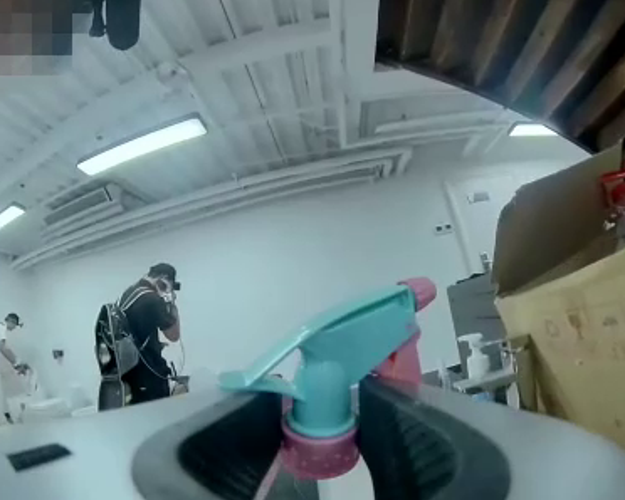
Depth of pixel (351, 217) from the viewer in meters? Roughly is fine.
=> 2.6 metres
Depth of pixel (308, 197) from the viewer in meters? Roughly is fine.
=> 2.7 metres
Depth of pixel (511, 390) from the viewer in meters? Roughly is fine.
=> 0.3 metres
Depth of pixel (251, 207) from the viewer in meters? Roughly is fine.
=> 2.8 metres
